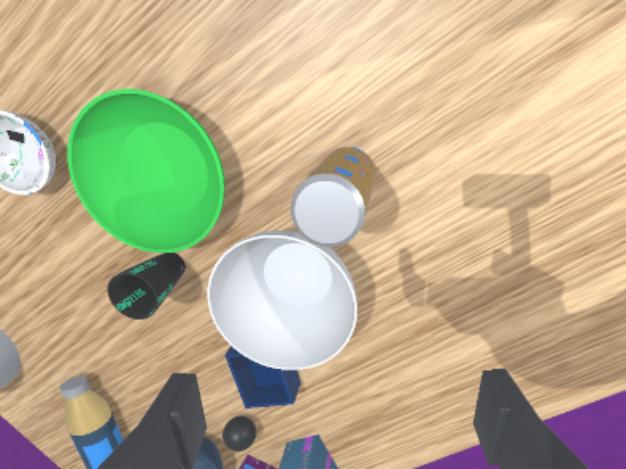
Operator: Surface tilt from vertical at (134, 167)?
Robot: Approx. 90 deg.
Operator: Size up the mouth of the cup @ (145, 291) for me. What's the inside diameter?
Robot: Approx. 1.9 inches.
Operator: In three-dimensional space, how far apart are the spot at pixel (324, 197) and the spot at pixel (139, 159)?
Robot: Approx. 9.8 inches.
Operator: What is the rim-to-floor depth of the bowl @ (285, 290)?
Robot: Approx. 2.8 inches.
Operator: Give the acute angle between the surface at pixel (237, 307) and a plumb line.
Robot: Approx. 23 deg.
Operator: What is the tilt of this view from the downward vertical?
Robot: Approx. 22 deg.
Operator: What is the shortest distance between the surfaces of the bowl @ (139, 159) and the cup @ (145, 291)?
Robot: Approx. 0.4 inches.
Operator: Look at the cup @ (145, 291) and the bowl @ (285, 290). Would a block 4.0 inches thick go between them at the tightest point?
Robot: No.
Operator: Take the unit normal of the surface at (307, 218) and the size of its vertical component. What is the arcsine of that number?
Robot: Approx. 89 deg.
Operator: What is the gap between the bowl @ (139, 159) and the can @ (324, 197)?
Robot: Approx. 3.4 inches.
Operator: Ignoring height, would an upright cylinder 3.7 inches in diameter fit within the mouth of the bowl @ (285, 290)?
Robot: Yes.
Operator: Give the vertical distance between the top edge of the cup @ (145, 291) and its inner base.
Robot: Approx. 2.9 inches.
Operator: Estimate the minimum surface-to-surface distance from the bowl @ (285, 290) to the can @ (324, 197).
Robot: Approx. 1.0 inches.
